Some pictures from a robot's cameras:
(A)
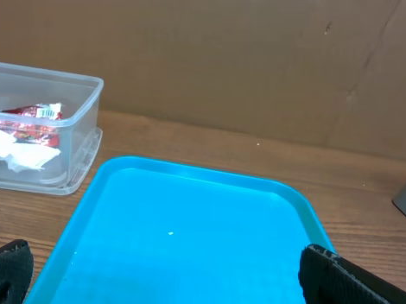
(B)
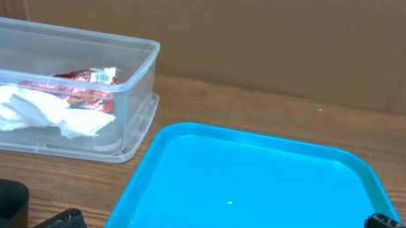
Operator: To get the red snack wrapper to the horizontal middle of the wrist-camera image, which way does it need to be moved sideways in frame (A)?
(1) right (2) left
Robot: 1
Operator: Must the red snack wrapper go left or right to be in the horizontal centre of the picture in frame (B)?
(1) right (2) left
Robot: 1
